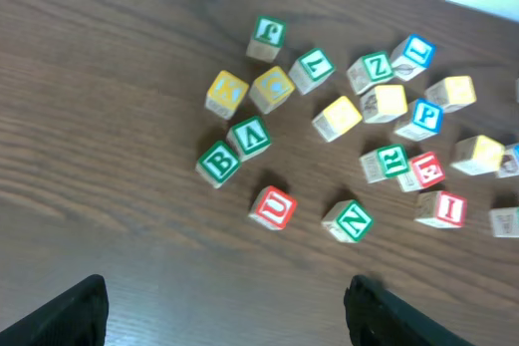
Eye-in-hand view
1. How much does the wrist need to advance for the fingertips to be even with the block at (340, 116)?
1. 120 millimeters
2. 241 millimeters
2
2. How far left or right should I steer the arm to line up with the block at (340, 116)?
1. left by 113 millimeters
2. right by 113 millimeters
2
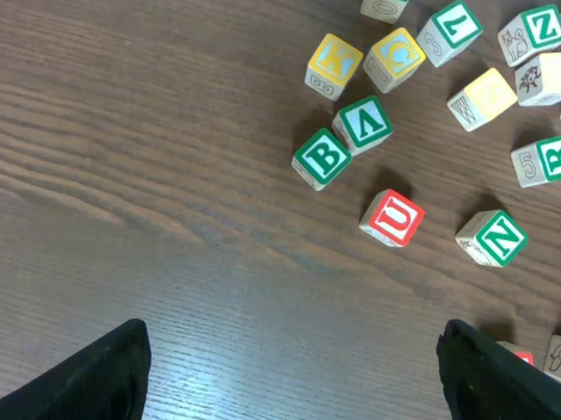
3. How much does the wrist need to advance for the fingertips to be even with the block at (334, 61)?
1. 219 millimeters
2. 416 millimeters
1
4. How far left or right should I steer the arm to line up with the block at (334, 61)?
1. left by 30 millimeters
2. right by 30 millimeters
2
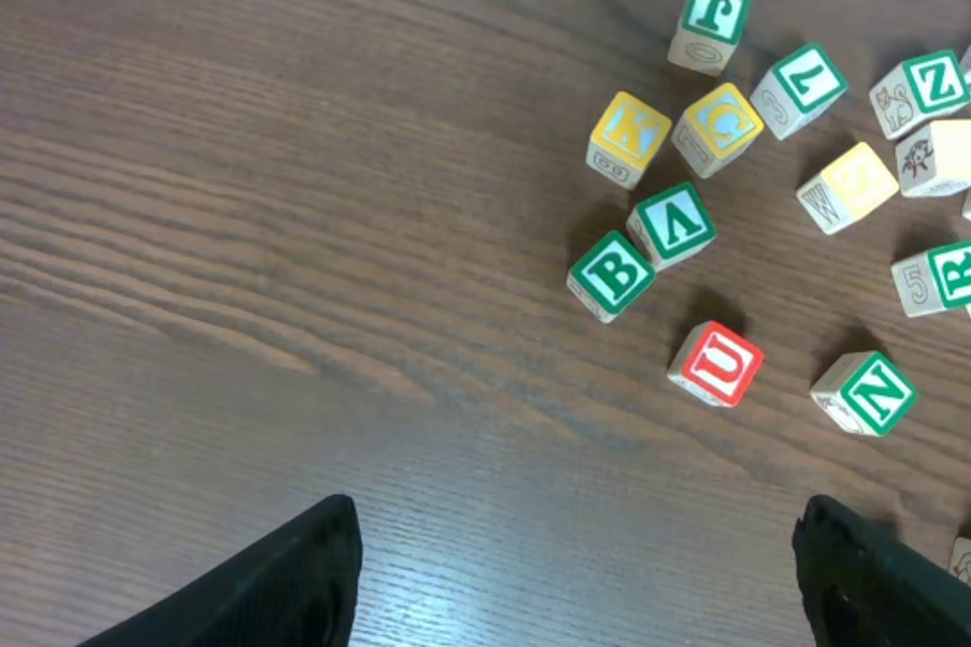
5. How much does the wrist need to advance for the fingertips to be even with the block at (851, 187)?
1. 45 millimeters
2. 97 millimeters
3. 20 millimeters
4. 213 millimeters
4
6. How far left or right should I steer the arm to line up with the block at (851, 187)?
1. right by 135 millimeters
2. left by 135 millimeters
1
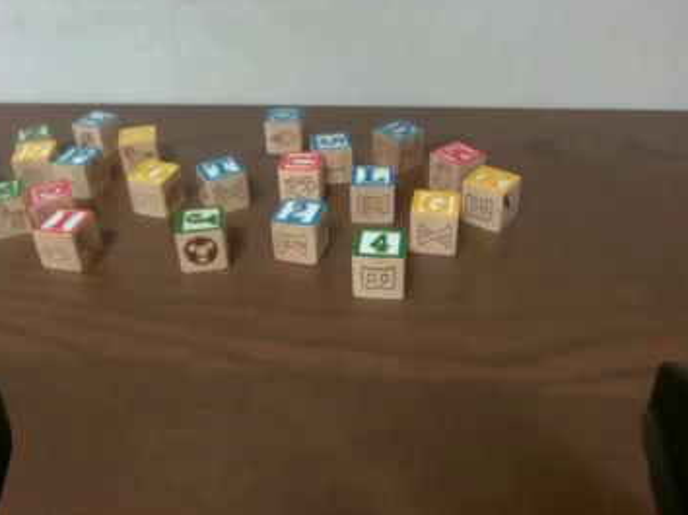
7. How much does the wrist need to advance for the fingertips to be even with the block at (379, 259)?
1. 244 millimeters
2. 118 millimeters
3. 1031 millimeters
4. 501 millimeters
1
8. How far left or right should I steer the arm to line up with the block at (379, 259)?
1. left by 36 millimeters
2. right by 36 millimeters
2
